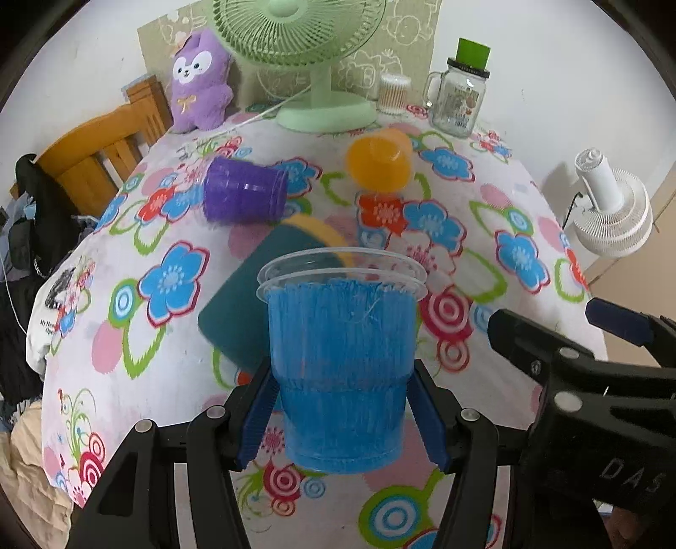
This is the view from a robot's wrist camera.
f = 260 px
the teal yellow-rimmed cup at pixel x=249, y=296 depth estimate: 155 millimetres
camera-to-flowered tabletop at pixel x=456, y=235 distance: 250 millimetres
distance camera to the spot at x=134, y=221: 263 millimetres
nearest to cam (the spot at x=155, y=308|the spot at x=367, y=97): the spot at x=155, y=308
